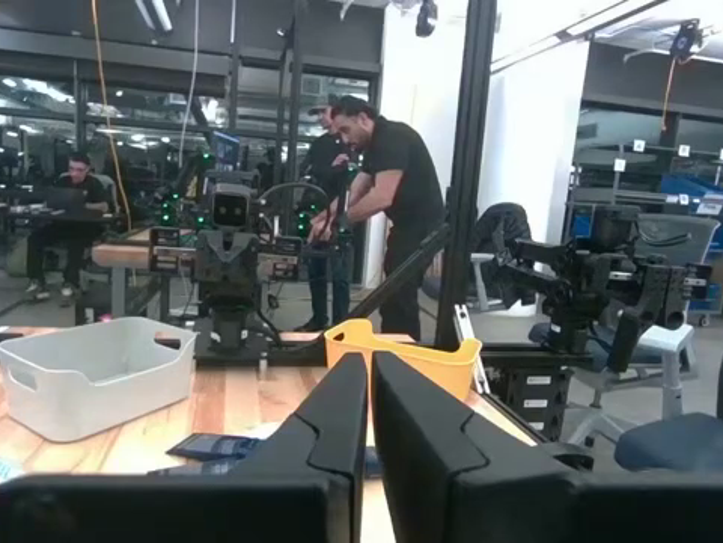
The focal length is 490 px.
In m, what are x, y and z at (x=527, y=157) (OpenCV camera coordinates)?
(1.599, -1.100, 4.847)

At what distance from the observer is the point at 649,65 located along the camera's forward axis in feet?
16.562

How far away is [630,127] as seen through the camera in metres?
5.091

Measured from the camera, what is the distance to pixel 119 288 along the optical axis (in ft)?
6.580

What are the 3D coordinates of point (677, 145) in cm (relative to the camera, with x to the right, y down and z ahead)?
(317.9, -127.1, 514.2)

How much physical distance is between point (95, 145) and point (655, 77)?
5495 millimetres

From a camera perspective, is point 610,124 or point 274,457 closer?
point 274,457

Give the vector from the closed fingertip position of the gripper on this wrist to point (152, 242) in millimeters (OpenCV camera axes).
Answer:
(-261, -56, 477)

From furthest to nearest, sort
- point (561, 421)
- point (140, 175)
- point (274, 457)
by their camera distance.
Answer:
point (140, 175) > point (561, 421) > point (274, 457)

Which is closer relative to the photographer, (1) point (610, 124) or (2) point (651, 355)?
(2) point (651, 355)

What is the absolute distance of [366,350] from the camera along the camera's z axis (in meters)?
0.650

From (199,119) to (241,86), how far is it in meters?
0.537

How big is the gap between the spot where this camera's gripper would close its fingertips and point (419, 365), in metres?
0.522

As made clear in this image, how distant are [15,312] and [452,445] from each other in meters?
4.388

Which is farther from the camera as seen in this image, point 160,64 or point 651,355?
point 160,64

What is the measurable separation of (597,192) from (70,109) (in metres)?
5.163

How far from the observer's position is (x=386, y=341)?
0.777 metres

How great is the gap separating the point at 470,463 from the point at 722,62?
6.451 metres

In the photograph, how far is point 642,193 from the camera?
506.1cm

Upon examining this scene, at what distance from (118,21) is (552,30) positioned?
3804mm

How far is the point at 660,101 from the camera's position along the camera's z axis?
510.0 cm

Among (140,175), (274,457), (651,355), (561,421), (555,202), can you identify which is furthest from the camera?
(555,202)

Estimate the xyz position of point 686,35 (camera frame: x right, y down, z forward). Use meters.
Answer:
(2.997, -2.185, 4.725)

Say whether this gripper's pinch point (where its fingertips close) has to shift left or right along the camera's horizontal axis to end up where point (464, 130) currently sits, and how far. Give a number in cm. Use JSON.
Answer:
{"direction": "right", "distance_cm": 16.1}

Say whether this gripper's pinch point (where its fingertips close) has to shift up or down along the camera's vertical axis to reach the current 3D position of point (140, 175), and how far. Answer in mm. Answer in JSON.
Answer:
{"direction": "up", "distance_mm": 914}

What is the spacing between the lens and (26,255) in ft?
13.426

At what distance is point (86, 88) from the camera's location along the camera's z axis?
4.300 meters
